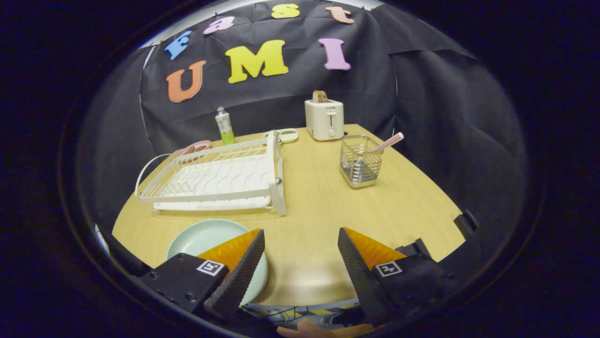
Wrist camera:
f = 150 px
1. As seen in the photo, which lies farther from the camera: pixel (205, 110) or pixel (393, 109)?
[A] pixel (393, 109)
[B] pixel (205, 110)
[A] pixel (393, 109)
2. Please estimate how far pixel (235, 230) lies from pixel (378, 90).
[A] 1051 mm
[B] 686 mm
[A] 1051 mm
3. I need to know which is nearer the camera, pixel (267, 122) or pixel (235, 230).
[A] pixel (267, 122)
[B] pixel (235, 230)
[B] pixel (235, 230)
